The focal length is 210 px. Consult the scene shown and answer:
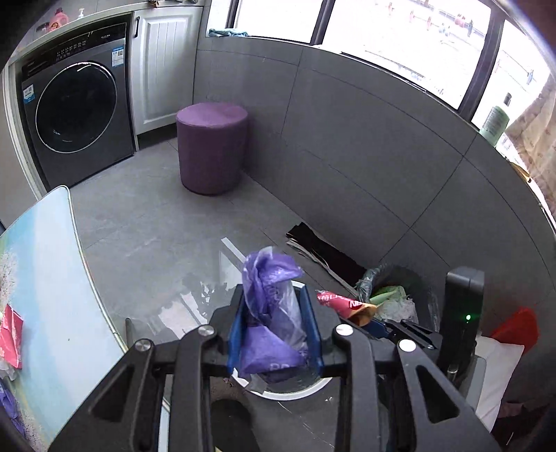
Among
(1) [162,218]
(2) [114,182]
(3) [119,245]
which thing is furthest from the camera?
(2) [114,182]

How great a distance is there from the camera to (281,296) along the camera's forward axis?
100mm

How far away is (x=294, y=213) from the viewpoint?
3.149 feet

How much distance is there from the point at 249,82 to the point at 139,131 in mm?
751

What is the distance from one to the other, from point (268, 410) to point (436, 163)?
84.6 cm

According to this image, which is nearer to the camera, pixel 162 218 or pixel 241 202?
pixel 162 218

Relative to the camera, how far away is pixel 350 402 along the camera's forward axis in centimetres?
4.2

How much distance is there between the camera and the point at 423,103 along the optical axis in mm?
380

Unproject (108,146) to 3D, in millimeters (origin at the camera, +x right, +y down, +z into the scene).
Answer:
(-924, -491, 843)

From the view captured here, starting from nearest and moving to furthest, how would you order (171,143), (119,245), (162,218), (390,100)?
(390,100)
(119,245)
(162,218)
(171,143)

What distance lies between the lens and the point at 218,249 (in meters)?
0.77

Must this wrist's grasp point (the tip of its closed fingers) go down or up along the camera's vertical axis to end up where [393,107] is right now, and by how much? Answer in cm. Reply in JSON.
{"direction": "up", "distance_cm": 38.8}

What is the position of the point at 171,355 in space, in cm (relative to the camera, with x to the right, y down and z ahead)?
(-3.9, 4.5, 6.3)

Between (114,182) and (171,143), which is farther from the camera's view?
(171,143)

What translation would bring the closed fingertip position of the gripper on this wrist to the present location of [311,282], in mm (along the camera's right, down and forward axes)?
(134, 140, 630)

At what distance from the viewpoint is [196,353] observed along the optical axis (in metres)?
0.06

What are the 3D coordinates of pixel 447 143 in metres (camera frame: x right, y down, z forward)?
(0.459, -0.243, 0.388)

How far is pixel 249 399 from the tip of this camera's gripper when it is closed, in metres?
0.56

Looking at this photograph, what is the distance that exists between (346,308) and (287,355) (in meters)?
0.14

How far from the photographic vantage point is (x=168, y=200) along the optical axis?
34.14 inches

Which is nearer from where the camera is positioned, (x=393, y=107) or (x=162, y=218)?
(x=393, y=107)

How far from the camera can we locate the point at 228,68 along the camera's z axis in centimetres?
77.6

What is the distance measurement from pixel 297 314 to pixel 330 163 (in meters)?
0.70

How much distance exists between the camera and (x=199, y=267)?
0.71 metres

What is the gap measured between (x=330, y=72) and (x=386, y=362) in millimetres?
731

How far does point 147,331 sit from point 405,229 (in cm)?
88.8

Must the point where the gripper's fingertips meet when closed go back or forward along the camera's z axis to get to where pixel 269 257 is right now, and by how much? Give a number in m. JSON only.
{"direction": "back", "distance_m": 0.020}
